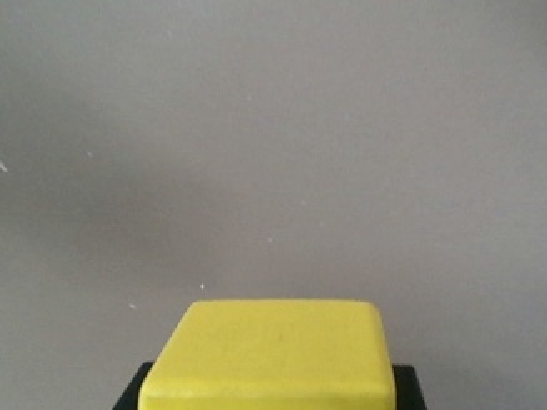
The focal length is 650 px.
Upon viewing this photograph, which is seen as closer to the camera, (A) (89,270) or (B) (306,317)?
(B) (306,317)

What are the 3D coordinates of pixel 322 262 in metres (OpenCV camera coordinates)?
(0.023, 0.026, 0.299)

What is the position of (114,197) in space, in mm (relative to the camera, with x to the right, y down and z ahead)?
(-73, -4, 305)

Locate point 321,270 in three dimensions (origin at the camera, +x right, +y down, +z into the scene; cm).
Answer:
(2.2, 3.0, 30.0)

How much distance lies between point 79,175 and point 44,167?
0.017m

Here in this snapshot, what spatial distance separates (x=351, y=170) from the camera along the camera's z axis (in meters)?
0.291

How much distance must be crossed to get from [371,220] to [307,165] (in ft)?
0.126

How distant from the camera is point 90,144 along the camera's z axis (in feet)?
0.990

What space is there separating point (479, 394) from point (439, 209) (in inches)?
3.57

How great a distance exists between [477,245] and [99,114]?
7.21 inches

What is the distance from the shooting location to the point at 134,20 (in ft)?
0.952

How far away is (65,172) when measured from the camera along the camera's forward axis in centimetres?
30.5

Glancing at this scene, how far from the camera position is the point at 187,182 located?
30.0 centimetres

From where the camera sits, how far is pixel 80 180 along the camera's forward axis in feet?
1.002

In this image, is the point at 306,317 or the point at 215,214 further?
the point at 215,214

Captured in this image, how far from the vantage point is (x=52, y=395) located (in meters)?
0.325

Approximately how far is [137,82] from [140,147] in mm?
30

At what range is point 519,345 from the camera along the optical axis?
11.67 inches

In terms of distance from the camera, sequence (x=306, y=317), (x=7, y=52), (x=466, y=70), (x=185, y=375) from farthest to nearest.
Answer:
(x=7, y=52), (x=466, y=70), (x=306, y=317), (x=185, y=375)

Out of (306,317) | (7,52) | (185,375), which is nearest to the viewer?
(185,375)

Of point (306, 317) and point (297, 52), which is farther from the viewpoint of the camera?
point (297, 52)

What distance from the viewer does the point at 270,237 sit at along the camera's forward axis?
0.300m
